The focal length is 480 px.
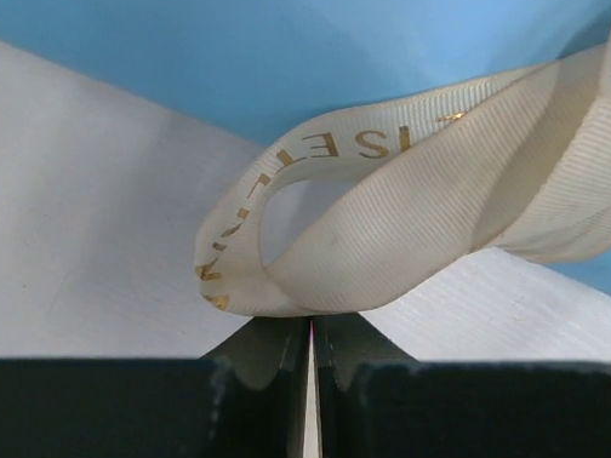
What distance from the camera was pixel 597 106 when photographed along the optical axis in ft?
0.26

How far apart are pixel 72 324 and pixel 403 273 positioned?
13.1 centimetres

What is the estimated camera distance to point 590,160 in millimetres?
81

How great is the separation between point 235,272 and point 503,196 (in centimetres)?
5.9

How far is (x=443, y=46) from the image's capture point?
0.08m

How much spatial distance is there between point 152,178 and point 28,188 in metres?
0.04

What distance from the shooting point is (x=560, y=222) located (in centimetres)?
9.3

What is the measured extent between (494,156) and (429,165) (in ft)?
0.04

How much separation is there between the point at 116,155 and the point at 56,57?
54 mm

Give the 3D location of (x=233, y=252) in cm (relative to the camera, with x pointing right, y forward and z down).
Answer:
(-1.6, 10.8, 0.5)

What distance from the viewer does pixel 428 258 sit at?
0.318ft

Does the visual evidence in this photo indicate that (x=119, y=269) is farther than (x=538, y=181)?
Yes

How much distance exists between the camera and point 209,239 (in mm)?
108

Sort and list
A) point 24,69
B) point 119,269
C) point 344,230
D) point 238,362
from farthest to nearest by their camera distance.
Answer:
point 119,269 > point 24,69 > point 344,230 > point 238,362

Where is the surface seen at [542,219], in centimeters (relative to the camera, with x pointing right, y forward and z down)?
(4.5, 8.9, -0.2)

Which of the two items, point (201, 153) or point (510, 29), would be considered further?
point (201, 153)

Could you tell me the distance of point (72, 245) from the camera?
0.16 m

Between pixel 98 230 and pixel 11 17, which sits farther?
pixel 98 230

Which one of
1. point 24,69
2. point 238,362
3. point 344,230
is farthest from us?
point 24,69

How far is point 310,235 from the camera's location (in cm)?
10.4

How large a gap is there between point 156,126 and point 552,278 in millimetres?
141

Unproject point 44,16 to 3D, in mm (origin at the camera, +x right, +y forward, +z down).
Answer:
(-50, 90, -41)

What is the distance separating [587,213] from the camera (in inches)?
3.67
